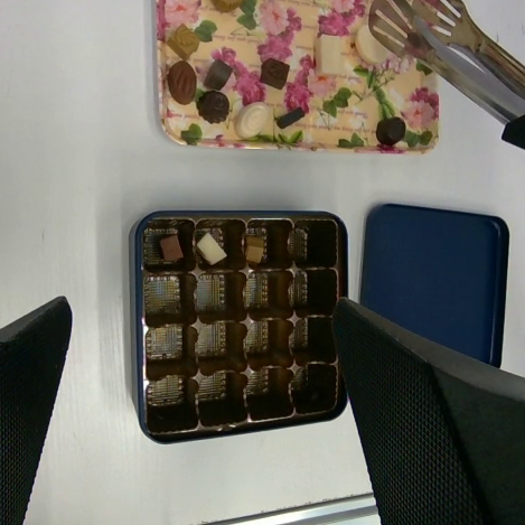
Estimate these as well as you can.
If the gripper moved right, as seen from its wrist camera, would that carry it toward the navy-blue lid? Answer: yes
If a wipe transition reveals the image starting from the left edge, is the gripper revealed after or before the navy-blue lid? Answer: before
